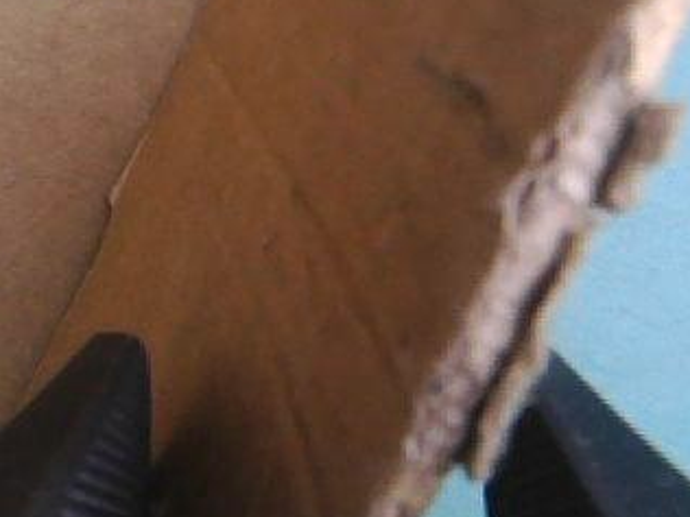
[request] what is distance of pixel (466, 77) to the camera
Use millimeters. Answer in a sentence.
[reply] The z-distance from the camera to pixel (466, 77) is 97 mm.
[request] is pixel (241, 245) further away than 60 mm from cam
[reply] Yes
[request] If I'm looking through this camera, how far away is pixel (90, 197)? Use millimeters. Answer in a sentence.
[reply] In camera coordinates, pixel (90, 197) has a depth of 193 mm.
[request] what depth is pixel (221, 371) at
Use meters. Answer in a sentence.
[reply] Looking through the camera, pixel (221, 371) is about 0.124 m away.
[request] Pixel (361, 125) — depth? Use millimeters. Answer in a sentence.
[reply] Pixel (361, 125) is at a depth of 113 mm.
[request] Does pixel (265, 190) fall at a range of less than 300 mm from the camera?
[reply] Yes
